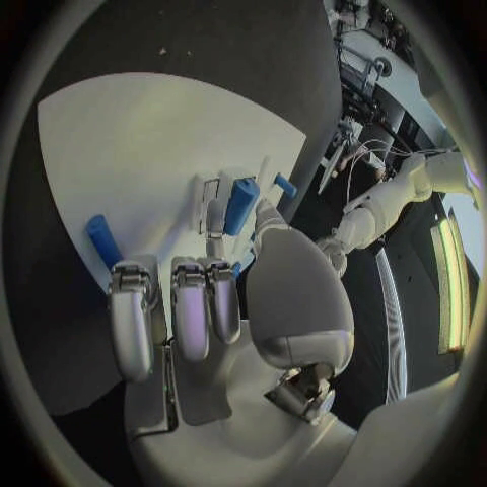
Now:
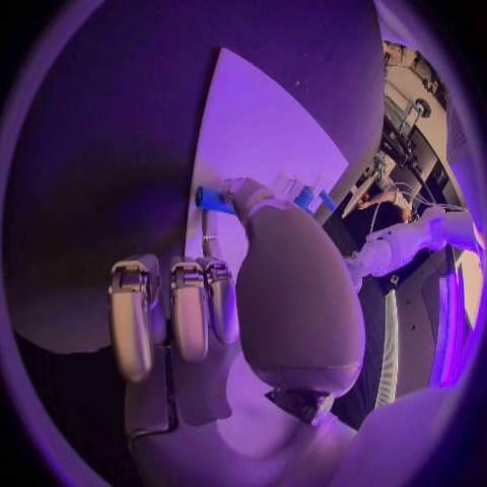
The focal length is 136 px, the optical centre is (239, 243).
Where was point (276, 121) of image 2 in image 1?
[145, 118]
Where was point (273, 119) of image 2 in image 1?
[138, 118]
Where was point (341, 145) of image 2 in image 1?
[287, 114]
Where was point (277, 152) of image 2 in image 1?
[171, 155]
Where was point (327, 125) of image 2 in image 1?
[250, 90]
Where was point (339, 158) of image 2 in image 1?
[290, 131]
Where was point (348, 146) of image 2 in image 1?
[299, 114]
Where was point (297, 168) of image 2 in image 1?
[222, 161]
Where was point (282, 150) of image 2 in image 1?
[179, 149]
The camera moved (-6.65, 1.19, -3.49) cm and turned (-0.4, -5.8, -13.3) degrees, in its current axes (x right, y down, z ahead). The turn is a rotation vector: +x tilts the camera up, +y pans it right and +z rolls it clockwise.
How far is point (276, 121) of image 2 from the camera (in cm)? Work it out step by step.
In image 1: (145, 118)
Lens distortion: too large to triangulate
Estimated depth ≈ 9.6 cm
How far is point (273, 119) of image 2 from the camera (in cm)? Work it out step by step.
In image 1: (138, 118)
Lens distortion: too large to triangulate
Estimated depth ≈ 9.4 cm
